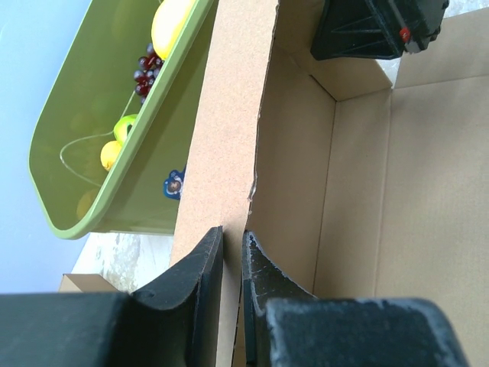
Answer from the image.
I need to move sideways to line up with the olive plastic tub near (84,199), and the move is 0.218 m left.
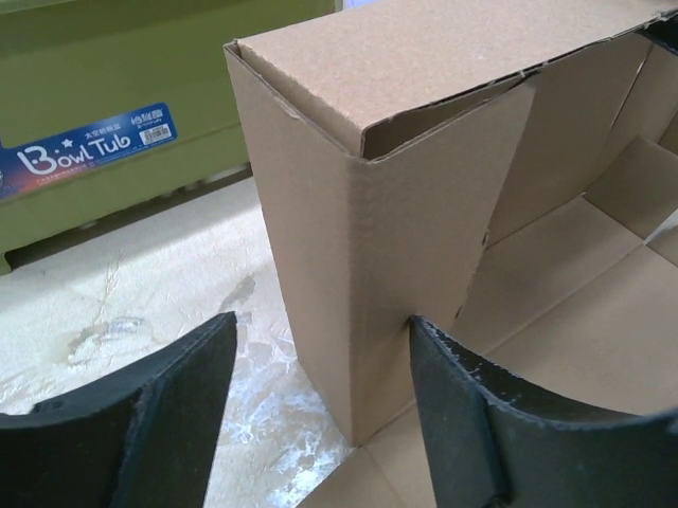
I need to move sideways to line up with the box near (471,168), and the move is 0.042 m right.
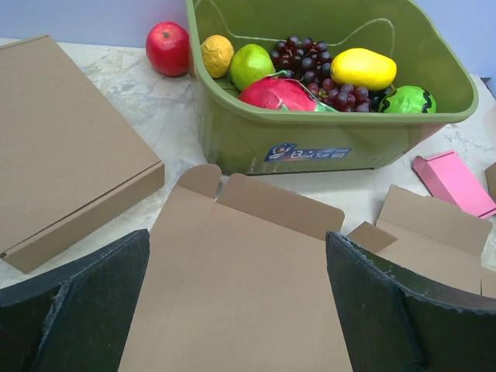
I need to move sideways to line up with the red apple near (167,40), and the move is 0.119 m left.
